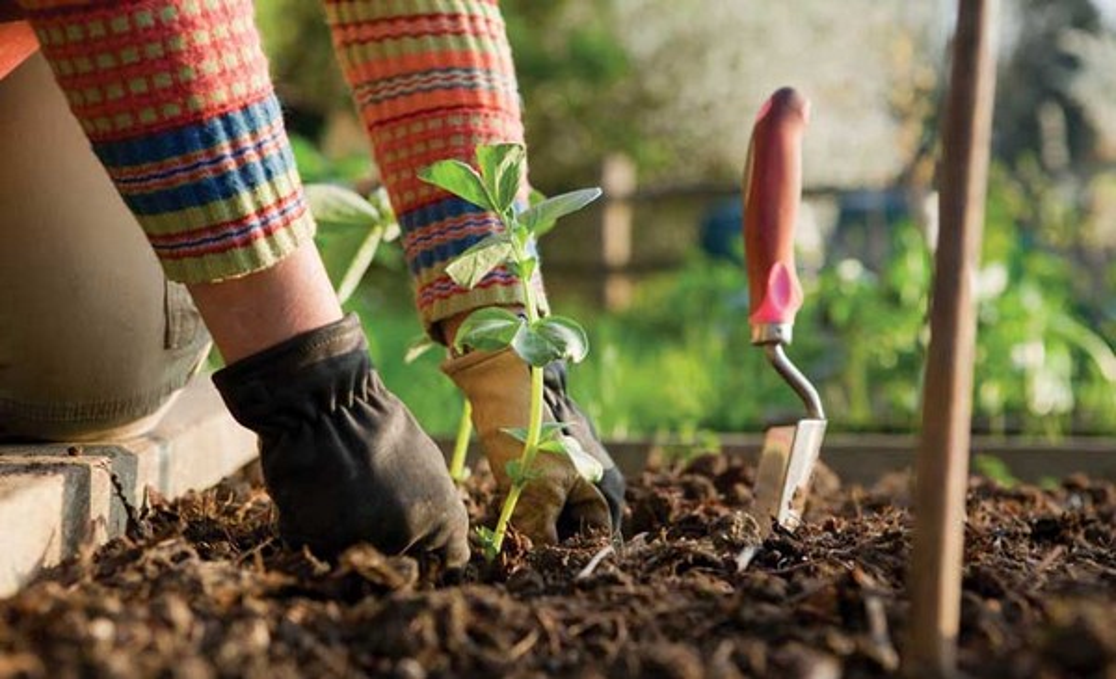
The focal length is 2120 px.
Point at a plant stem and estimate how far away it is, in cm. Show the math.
Position in the image: (531, 425)
Edges: (497, 551), (523, 253)
Span in the image = √((523 − 497)² + (551 − 253)²) = 299 px
Physical span ≈ 17.6 cm
Depth = focal length × physical span ÷ span in the image = 2120 × 17.6 ÷ 299 = 124.8 cm
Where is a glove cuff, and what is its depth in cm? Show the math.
Position in the image: (298, 376)
Edges: (225, 404), (367, 348)
Span in the image = √((367 − 225)² + (404 − 348)²) = 153 px
Physical span ≈ 8.3 cm
Depth = focal length × physical span ÷ span in the image = 2120 × 8.3 ÷ 153 = 115.0 cm
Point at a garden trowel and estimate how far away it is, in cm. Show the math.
Position in the image: (780, 304)
Edges: (772, 95), (787, 527)
Span in the image = √((787 − 772)² + (527 − 95)²) = 432 px
Physical span ≈ 28.2 cm
Depth = focal length × physical span ÷ span in the image = 2120 × 28.2 ÷ 432 = 138.4 cm
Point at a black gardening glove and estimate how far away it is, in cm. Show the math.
Position in the image: (345, 449)
Edges: (259, 354), (449, 564)
Span in the image = √((449 − 259)² + (564 − 354)²) = 283 px
Physical span ≈ 15.6 cm
Depth = focal length × physical span ÷ span in the image = 2120 × 15.6 ÷ 283 = 116.9 cm
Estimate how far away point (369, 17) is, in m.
1.40
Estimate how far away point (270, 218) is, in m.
1.16
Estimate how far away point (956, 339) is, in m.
0.99
